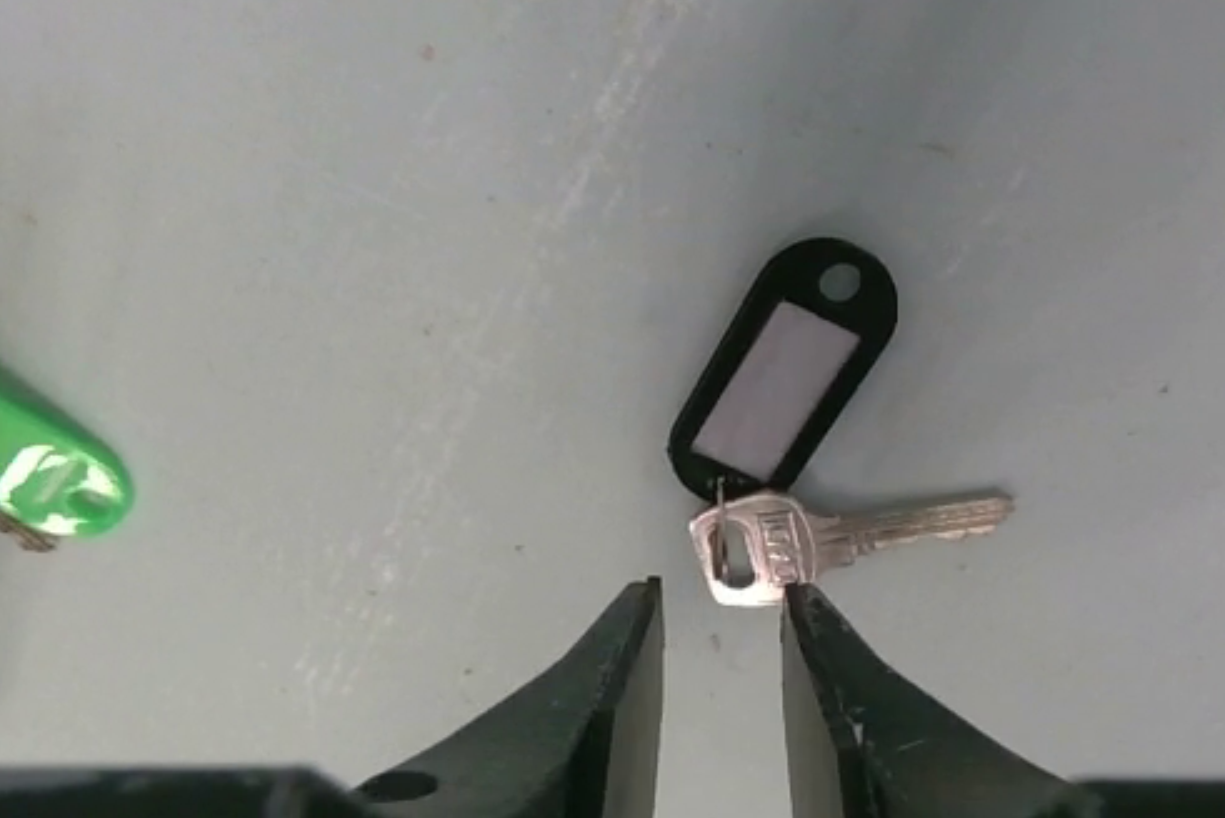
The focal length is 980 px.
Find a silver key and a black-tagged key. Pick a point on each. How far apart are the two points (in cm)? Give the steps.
Silver key: pixel (793, 544), depth ≈ 16.8 cm
Black-tagged key: pixel (813, 321), depth ≈ 14.8 cm
Offset across the image ≈ 3.5 cm
Depth offset = 16.8 - 14.8 = 2.0 cm
Total distance = sqrt(offset across the image^2 + depth offset^2) = sqrt(3.5^2 + 2.0^2) = 4.0 cm
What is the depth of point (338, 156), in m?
0.14
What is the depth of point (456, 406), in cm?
16.1
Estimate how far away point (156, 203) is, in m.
0.15
